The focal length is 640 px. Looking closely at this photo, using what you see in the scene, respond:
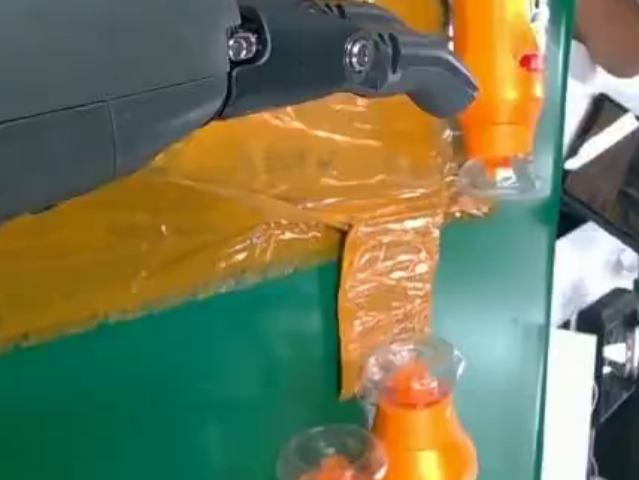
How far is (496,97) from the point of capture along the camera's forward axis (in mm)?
454

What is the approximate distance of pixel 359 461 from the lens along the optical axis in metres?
0.34

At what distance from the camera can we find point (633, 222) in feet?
2.46

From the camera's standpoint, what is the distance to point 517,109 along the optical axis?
0.46 meters

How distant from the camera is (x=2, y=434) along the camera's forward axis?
23.1 cm

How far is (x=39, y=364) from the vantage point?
242mm

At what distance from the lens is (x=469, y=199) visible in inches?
21.01
